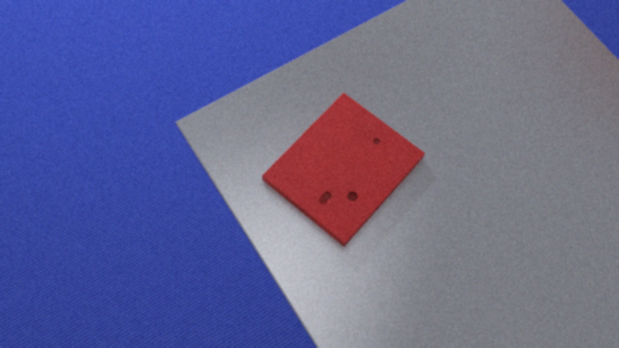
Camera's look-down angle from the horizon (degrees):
66
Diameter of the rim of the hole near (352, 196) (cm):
1.5
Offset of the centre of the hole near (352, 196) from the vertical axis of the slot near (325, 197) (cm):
3.9
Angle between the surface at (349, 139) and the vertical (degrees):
90
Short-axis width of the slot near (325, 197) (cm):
1.2
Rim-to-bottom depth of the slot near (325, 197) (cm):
0.6
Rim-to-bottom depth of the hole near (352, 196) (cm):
0.9
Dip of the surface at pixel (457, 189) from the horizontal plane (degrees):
0
